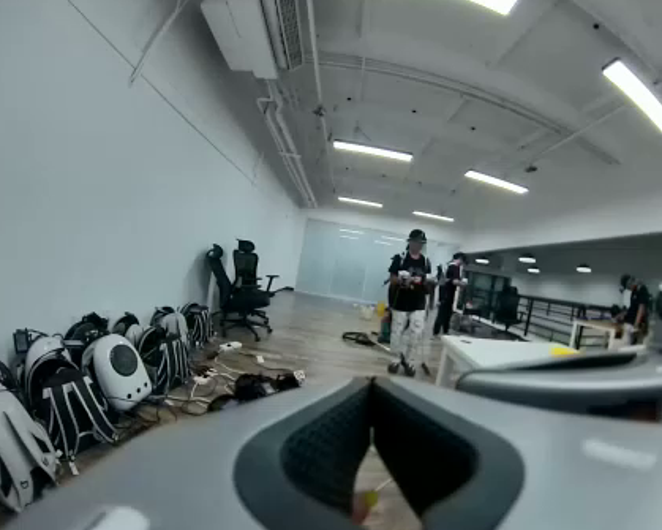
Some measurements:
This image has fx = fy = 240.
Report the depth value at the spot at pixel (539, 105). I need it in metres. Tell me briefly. Estimated at 1.89m.
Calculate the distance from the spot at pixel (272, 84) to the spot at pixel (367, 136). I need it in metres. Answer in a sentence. They're about 2.25m apart.
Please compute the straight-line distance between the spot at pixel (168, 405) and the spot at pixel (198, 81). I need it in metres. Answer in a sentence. They're about 2.45m apart.
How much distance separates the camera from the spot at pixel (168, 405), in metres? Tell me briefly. Depth: 1.26m.
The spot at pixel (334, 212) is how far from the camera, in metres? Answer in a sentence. I'd estimate 5.79m.
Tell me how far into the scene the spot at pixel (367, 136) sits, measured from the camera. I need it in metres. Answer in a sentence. It's 3.92m away.
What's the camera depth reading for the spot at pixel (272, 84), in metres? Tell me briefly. 2.11m or so.
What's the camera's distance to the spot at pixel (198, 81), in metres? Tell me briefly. 1.65m from the camera.
